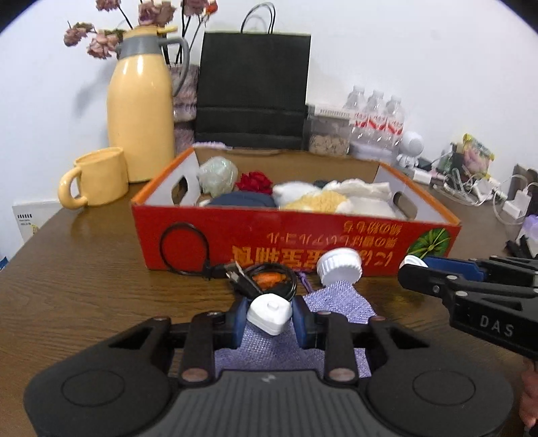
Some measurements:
1. how wide would u say the larger ribbed white lid is
4.0 centimetres or so.
2. Given the small white cap and the yellow mug, return the one closer to the camera.
The small white cap is in front.
3. How do the purple woven cloth and the yellow thermos compare, which is closer to the camera?
The purple woven cloth.
4. The larger ribbed white lid or the black paper bag, which one's closer?
The larger ribbed white lid, it seems.
5. How far does the box lie from the point of view of this shot?
Roughly 21.3 centimetres from the viewpoint.
